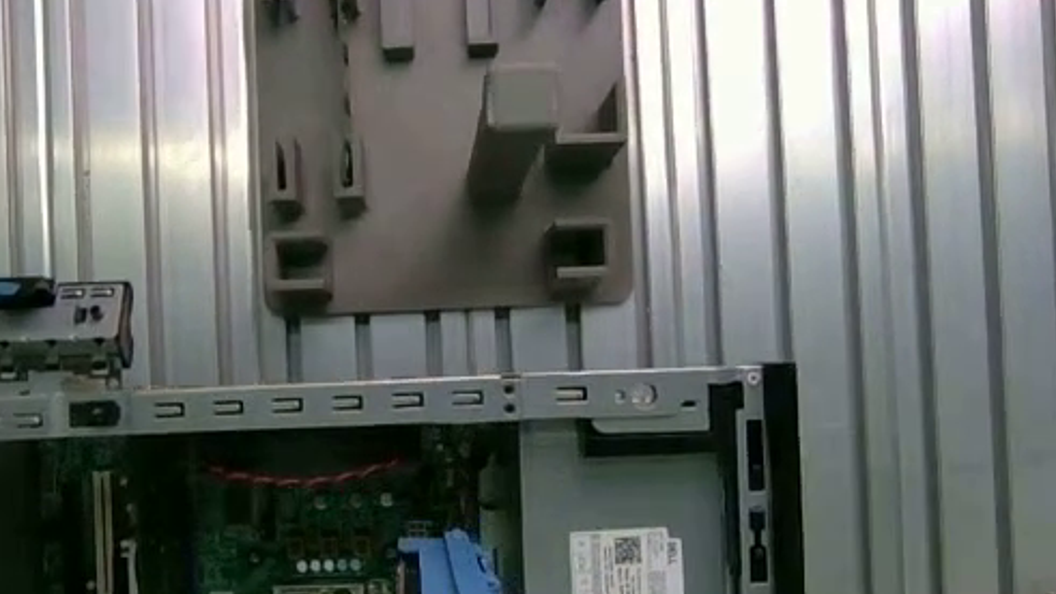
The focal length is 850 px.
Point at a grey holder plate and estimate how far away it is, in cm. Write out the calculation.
Location: (444, 136)
Endpoints: (256, 119), (624, 102)
Apparent size = sqrt((624 - 256)**2 + (119 - 102)**2) = 368 px
Real size ~ 20.1 cm
Depth = focal length * real size / apparent size = 850 * 20.1 / 368 = 46.4 cm
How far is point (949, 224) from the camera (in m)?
0.48
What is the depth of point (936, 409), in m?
0.48
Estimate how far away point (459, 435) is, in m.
0.47
